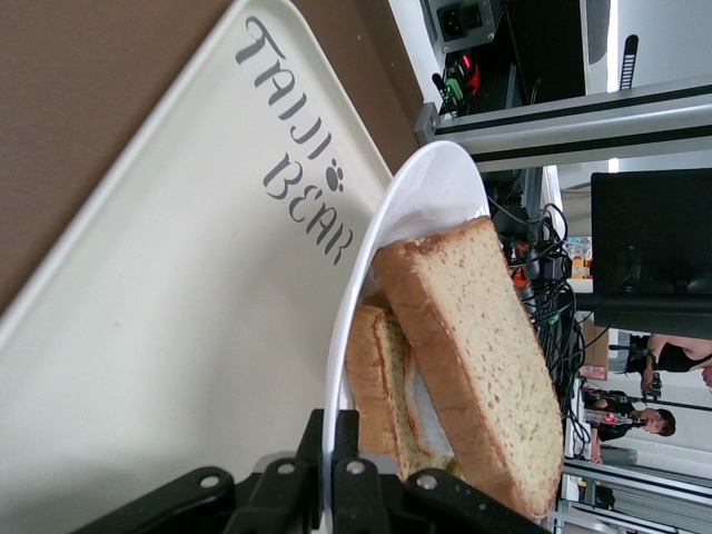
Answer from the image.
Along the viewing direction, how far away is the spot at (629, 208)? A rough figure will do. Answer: 786 mm.
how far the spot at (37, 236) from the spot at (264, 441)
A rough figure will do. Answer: 134 mm.
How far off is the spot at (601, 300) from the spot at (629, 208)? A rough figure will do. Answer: 227 mm.
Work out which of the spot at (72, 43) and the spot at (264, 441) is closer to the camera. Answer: The spot at (72, 43).
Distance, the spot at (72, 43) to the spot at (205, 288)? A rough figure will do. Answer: 96 mm.
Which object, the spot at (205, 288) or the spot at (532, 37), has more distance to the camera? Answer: The spot at (532, 37).
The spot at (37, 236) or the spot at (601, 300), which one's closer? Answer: The spot at (37, 236).
